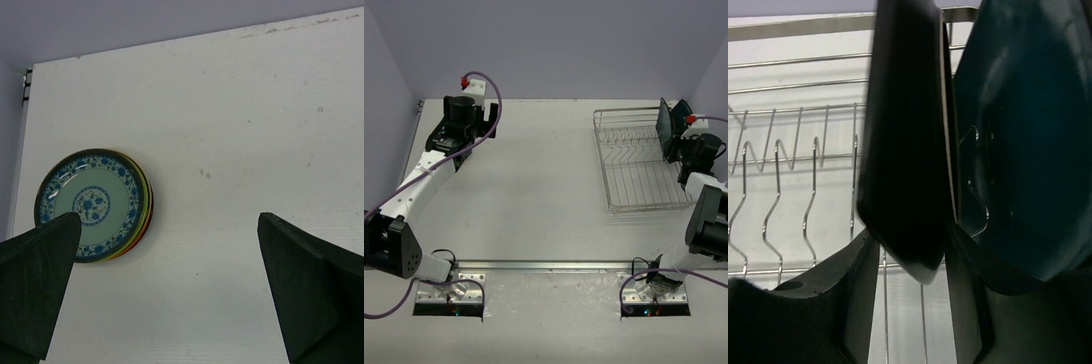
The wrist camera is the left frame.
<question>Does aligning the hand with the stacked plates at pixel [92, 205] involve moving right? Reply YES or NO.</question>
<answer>NO</answer>
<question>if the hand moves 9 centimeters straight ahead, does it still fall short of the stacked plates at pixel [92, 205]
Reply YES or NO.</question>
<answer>YES</answer>
